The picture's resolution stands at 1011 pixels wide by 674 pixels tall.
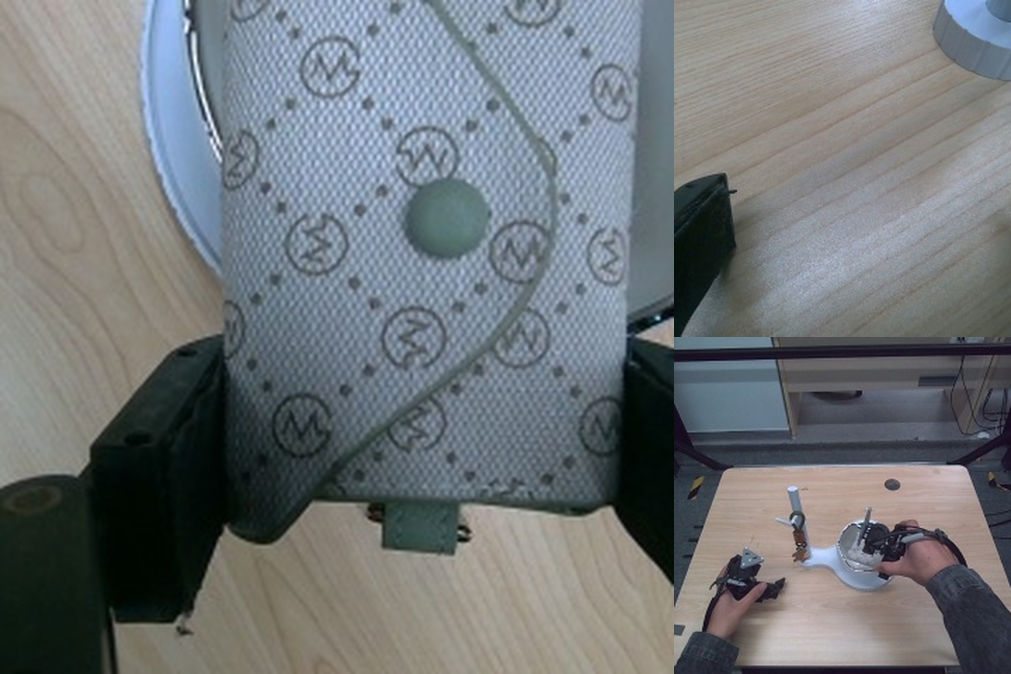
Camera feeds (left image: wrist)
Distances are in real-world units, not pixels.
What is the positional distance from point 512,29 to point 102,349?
15.8 centimetres

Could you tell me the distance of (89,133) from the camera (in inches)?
7.18

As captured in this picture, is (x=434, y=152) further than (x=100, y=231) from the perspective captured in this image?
No

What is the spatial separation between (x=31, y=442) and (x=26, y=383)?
19mm

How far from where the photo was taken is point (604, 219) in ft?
0.259

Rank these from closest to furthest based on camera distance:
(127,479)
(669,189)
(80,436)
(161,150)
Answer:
(127,479)
(669,189)
(161,150)
(80,436)

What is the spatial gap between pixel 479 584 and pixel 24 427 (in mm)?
175

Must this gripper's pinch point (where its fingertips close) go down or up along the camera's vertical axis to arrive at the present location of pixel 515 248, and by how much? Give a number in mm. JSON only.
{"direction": "up", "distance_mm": 18}

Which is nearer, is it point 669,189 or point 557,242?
point 557,242

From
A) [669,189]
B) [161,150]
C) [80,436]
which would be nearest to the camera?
[669,189]

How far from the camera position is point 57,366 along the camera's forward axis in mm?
193

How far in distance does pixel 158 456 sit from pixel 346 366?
0.027 m

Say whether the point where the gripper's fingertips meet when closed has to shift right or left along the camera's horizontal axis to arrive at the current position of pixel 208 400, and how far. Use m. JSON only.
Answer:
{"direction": "left", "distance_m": 0.031}

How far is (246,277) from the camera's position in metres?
0.082

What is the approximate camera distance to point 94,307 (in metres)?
0.192

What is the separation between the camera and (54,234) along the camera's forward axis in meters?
0.186

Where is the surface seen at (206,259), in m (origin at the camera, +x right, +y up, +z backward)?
(-0.041, 0.024, -0.195)

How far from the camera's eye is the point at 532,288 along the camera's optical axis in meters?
0.079

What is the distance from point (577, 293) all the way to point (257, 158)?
0.046m

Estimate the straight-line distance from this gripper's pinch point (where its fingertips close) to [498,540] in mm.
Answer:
154

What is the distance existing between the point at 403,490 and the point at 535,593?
19.8 cm

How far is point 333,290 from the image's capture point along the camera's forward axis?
8.1cm

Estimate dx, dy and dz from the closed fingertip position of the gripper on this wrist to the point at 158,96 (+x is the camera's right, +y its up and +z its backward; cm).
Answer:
(-6.4, 7.4, -6.2)

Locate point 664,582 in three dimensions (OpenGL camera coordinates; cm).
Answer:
(14.3, -10.8, -25.9)

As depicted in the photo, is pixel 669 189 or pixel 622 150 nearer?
pixel 622 150

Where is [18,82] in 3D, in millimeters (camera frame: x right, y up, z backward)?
(-90, 72, -176)

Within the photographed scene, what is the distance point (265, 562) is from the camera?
21.9 cm
